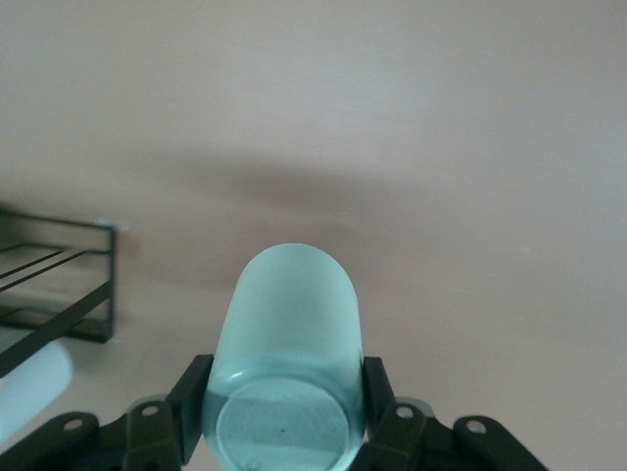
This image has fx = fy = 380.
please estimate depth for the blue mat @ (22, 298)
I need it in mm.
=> not in view
Can you see the cup? (Y/N)
=> Y
